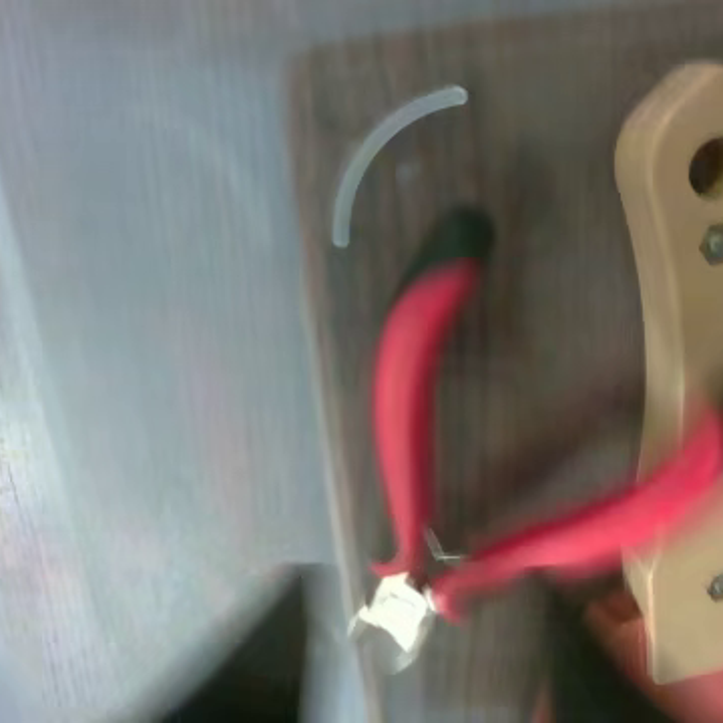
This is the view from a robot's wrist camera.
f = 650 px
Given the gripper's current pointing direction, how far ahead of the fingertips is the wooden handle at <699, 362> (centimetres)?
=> Looks like 3.4 centimeters.
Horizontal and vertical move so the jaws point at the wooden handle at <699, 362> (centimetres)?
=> It needs 5.0 centimeters to the right and 2.2 centimeters up.
